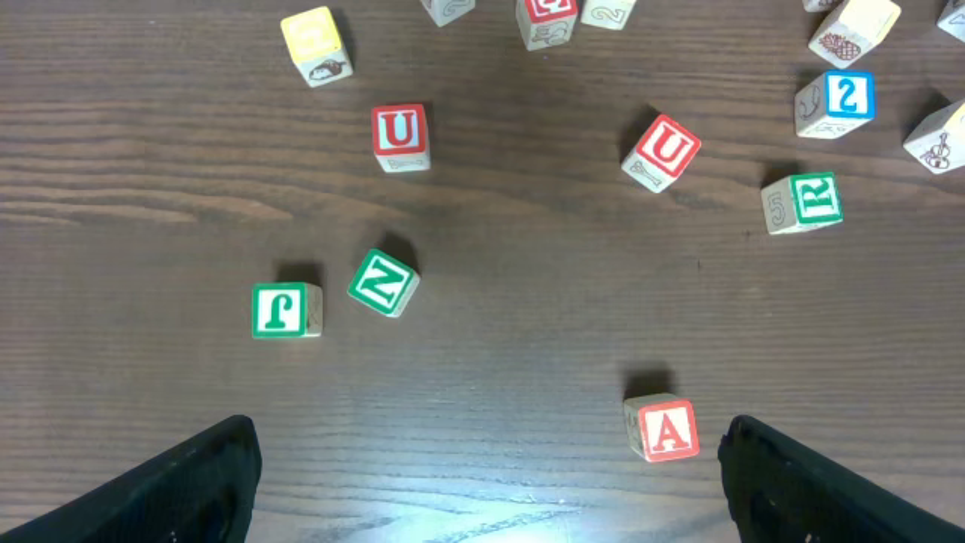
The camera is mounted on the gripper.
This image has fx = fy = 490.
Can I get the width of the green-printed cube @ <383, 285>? 3.3 cm
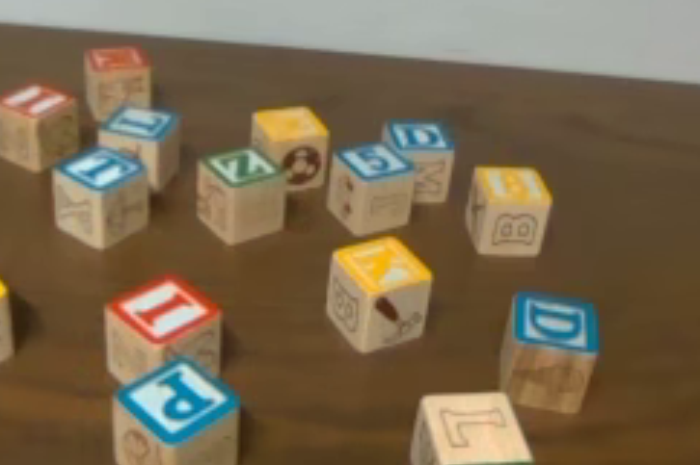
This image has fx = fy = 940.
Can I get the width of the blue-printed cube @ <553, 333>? 3.3 cm
